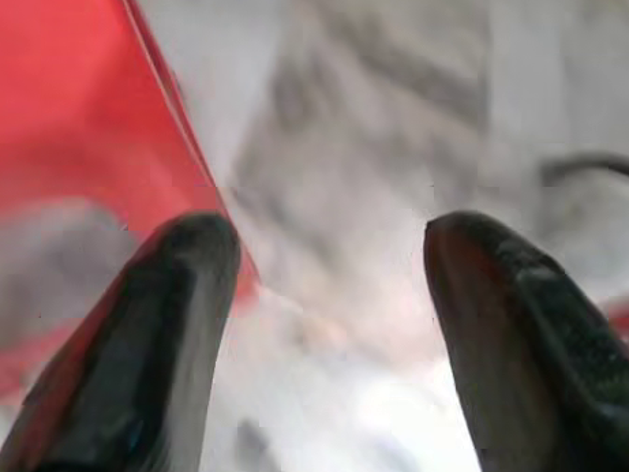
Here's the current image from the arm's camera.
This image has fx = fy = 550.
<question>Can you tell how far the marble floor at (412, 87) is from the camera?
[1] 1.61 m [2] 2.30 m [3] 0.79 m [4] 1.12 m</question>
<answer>3</answer>
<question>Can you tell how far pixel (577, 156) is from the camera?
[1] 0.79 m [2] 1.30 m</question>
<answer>1</answer>
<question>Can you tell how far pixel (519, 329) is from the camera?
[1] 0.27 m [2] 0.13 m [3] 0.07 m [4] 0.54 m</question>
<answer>3</answer>
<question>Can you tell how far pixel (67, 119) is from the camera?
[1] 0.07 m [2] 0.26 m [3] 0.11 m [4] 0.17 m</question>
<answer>2</answer>
